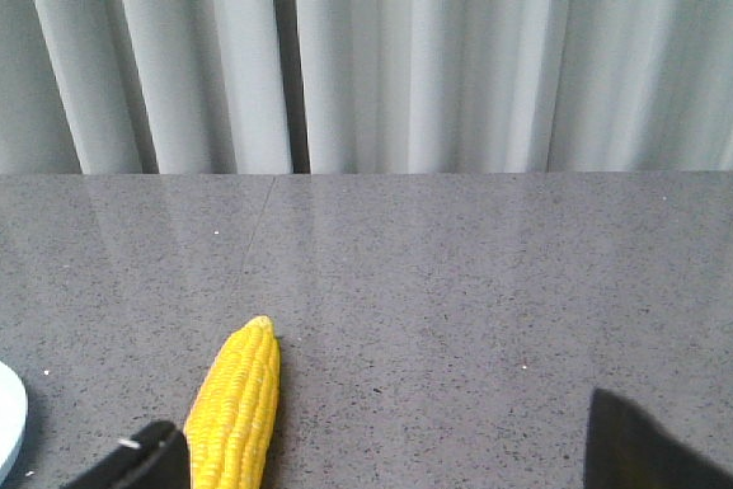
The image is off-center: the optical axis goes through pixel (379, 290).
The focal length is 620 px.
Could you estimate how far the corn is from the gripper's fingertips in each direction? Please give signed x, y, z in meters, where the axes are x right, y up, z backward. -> -0.080, -0.042, -0.217
